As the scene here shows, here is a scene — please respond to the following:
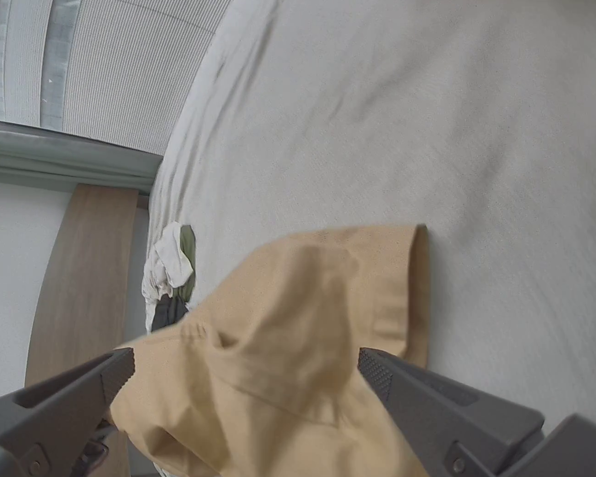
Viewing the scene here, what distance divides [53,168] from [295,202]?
1459 millimetres

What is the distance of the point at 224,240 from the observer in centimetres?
36.7

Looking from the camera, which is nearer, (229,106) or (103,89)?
(229,106)

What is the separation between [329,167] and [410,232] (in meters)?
0.099

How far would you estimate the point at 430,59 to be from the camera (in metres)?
0.138

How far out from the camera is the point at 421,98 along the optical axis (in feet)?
0.480

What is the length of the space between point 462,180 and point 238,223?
0.910 feet

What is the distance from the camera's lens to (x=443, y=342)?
126mm

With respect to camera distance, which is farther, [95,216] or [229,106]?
[95,216]

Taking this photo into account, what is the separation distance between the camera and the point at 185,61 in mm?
881

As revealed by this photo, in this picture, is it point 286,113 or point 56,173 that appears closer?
point 286,113

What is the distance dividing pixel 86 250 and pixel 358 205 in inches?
48.39

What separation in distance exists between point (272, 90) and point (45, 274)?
1167 millimetres

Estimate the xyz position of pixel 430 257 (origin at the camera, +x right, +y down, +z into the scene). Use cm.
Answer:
(8.1, 1.1, 14.0)

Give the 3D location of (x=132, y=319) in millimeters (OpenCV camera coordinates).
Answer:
(-708, 364, 847)

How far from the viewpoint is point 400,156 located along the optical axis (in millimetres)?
160

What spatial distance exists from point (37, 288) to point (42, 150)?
720 millimetres

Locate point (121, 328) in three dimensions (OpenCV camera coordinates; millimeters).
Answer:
(-704, 382, 764)

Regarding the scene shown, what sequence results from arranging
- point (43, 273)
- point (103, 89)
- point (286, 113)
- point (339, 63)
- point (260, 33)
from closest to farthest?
1. point (339, 63)
2. point (286, 113)
3. point (260, 33)
4. point (43, 273)
5. point (103, 89)

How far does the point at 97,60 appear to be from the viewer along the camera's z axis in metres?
0.687

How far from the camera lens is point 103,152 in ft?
3.117

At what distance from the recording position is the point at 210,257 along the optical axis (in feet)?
1.329

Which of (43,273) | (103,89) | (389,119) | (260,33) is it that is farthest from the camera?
(103,89)
